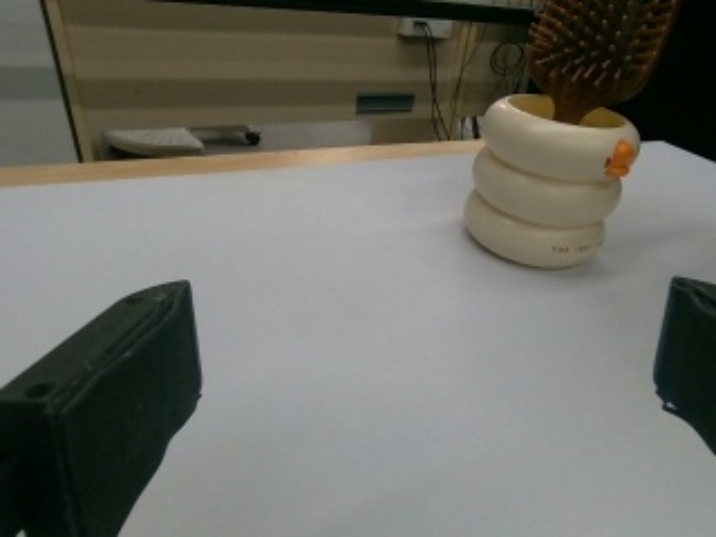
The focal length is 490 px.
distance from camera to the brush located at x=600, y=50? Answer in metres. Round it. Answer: 0.29
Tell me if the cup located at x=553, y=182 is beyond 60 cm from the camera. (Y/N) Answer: N
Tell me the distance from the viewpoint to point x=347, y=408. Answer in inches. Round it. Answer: 9
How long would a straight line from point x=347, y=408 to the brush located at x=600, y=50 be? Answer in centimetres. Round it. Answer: 26
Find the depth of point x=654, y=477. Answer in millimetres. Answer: 198
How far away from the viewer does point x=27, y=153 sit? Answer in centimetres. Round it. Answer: 123
